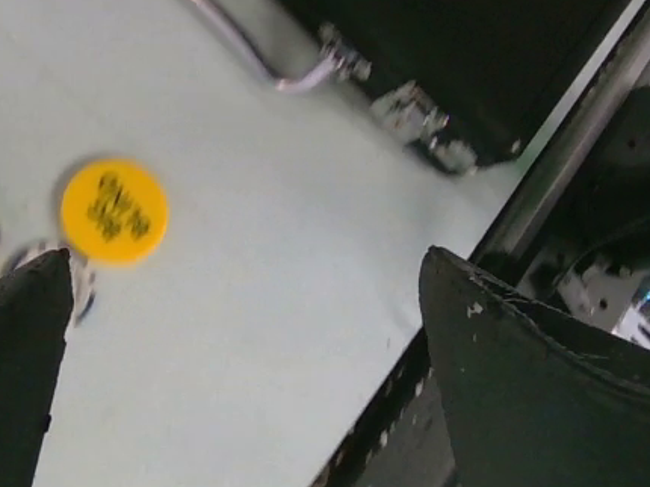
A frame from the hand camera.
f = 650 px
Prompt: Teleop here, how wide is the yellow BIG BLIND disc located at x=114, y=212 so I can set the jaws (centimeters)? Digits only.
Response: 4.9

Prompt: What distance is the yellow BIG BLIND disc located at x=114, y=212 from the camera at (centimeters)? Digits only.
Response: 30.6

